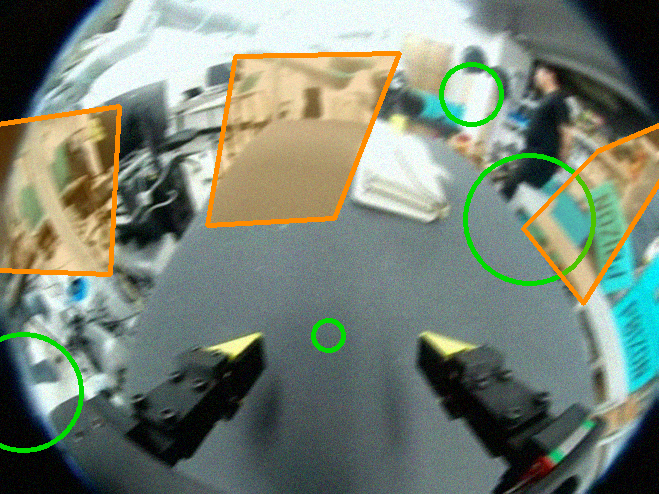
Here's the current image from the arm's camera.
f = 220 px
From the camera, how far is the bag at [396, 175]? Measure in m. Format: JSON {"answer_m": 0.293}
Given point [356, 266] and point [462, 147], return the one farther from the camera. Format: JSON {"answer": "point [462, 147]"}
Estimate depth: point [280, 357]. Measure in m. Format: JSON {"answer_m": 0.170}
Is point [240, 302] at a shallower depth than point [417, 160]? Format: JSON {"answer": true}
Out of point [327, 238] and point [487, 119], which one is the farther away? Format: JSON {"answer": "point [487, 119]"}
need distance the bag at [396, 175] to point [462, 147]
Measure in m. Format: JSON {"answer_m": 3.575}
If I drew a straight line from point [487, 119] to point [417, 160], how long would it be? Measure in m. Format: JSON {"answer_m": 3.476}
